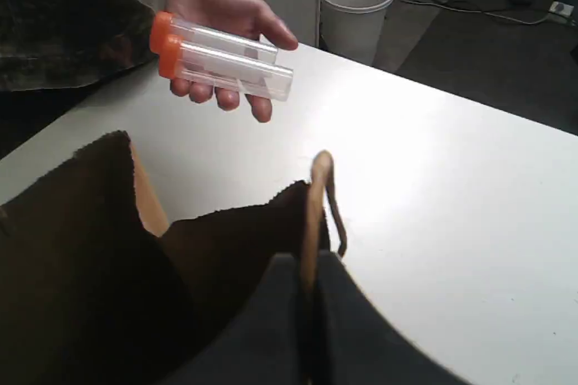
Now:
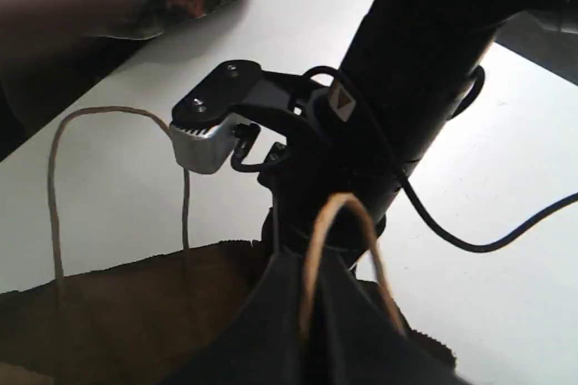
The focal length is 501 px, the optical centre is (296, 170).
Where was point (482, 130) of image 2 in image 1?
[388, 138]
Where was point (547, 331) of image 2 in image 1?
[462, 290]
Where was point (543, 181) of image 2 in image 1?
[445, 172]
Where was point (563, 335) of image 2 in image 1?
[477, 291]
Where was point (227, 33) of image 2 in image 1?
[159, 87]
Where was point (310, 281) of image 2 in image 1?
on the gripper
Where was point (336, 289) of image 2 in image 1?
on the gripper
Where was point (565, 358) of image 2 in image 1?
[482, 311]
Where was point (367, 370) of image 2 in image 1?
on the gripper
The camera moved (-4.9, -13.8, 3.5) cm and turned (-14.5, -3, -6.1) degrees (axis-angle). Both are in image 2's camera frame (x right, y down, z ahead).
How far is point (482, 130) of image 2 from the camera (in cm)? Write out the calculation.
Match in image 1: (388, 138)
Lens distortion: small
Corrected for the turn = (388, 138) rotated by (14.5, 3, 6.1) degrees = (431, 17)
Shift in y = 17 - 130 = -113 px
Pixels from centre = 17 - 170 = -153 px
Depth = (focal length * move down - pixels from centre * move ahead) / shift = (501 * (-13.8) - (-153) * 3.5) / (-113) = (-6913.8 - (-535.5)) / (-113) = -6378.3 / (-113) = 56.4 cm
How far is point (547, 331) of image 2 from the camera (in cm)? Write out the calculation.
Match in image 1: (462, 290)
Lens distortion: small
Corrected for the turn = (462, 290) rotated by (14.5, 3, 6.1) degrees = (479, 180)
Shift in y = 180 - 331 = -151 px
Pixels from centre = 180 - 170 = 10 px
Depth = (focal length * move down - pixels from centre * move ahead) / shift = (501 * (-13.8) - 10 * 3.5) / (-151) = (-6913.8 - 35) / (-151) = -6948.8 / (-151) = 46.0 cm
